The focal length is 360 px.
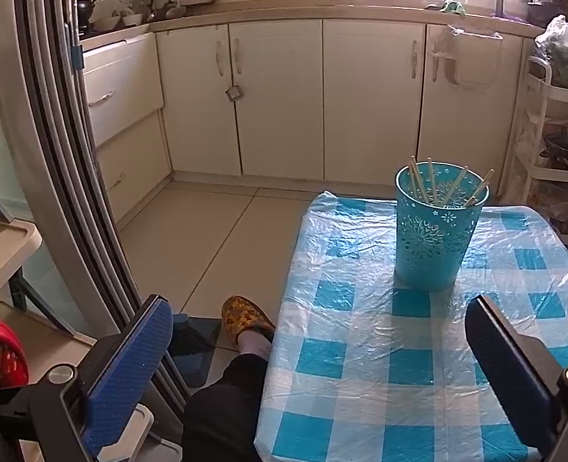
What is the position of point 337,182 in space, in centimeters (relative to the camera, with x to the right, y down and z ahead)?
(22.8, -20.5, 152.6)

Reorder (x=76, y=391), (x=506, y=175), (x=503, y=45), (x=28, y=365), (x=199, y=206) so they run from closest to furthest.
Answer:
(x=76, y=391)
(x=28, y=365)
(x=503, y=45)
(x=506, y=175)
(x=199, y=206)

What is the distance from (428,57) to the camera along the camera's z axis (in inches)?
43.70

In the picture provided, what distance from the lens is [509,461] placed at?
0.28 meters

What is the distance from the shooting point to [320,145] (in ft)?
4.73

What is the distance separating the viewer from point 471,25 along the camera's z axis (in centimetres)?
99.2

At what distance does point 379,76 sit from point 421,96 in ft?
0.58

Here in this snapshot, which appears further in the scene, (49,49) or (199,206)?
(199,206)

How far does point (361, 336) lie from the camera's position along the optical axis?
0.46m

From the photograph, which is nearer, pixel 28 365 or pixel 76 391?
pixel 76 391

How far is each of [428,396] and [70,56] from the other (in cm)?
68.3

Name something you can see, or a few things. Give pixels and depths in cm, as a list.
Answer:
- blue-and-white checked cloth (408,373): 40.8 cm
- slipper (248,314): 96.3 cm
- teal perforated holder (437,228): 44.0 cm

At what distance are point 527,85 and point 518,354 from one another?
133.1 cm

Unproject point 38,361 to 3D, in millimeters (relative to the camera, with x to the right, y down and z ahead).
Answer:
(-300, 165, 349)

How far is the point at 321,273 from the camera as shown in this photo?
1.863 ft

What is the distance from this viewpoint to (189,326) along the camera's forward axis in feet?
2.52

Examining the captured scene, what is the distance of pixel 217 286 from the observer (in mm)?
1186

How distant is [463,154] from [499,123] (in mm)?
193
